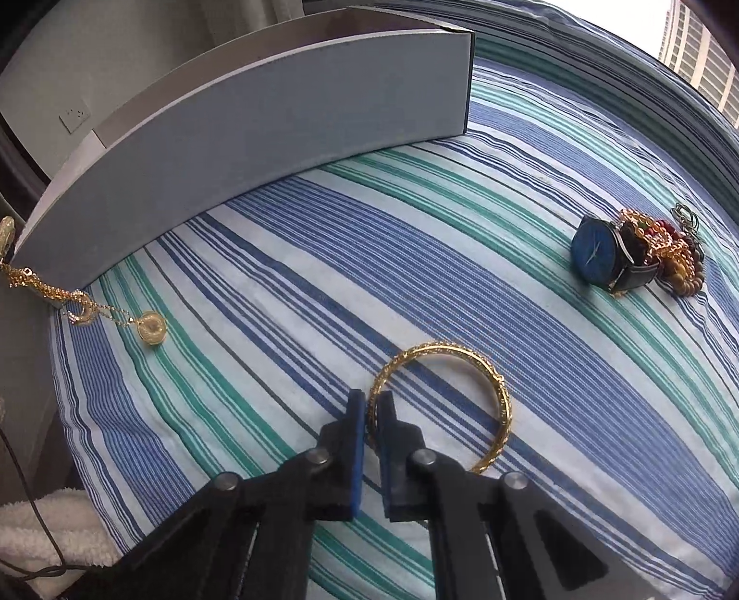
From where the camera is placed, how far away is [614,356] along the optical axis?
125mm

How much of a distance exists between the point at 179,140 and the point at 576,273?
276 mm

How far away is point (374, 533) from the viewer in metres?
0.104

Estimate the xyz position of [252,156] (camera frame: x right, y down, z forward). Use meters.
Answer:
(-0.087, -0.108, 0.189)

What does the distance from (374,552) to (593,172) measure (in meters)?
0.326

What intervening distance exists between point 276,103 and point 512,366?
0.214 metres

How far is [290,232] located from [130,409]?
0.168 m

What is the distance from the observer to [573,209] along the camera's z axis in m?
0.175

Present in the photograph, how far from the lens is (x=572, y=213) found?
173 mm

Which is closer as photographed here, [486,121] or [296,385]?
[296,385]

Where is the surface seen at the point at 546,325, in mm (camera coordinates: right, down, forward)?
(96, 13, 140)

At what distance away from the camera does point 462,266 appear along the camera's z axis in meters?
0.162

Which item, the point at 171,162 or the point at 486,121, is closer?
the point at 171,162

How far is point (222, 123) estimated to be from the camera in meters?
0.156

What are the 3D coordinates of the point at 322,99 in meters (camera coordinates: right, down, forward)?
(-0.032, -0.138, 0.167)

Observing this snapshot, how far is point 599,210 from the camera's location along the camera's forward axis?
6.81 inches

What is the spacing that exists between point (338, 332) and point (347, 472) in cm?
8.6

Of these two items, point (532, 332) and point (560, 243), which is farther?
point (560, 243)

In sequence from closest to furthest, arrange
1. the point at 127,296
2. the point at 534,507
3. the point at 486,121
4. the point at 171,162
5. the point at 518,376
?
the point at 534,507
the point at 518,376
the point at 171,162
the point at 127,296
the point at 486,121

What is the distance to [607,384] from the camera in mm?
119

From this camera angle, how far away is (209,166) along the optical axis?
0.180 m

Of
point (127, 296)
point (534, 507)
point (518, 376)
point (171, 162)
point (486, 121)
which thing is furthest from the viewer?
point (486, 121)

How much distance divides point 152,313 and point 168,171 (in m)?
0.105
